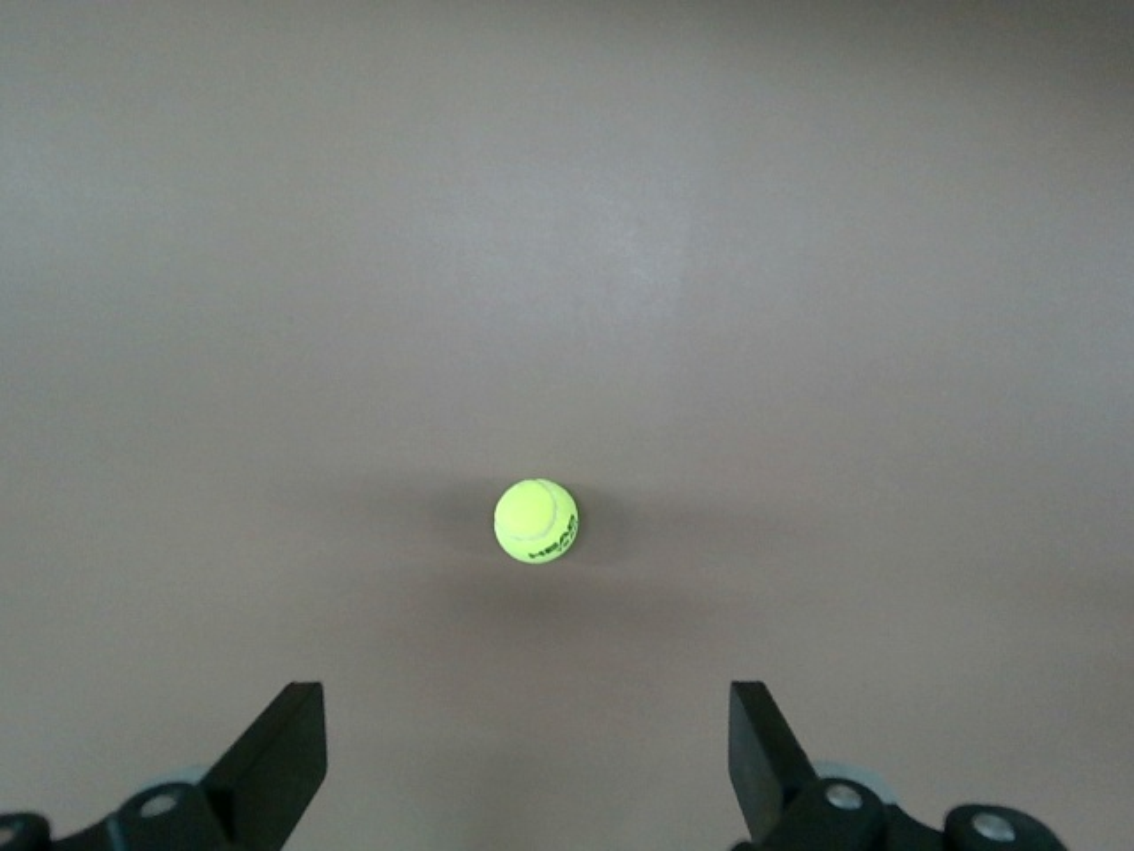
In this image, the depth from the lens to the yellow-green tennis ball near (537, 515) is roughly 53 cm.
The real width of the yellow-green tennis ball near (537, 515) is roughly 6 cm.
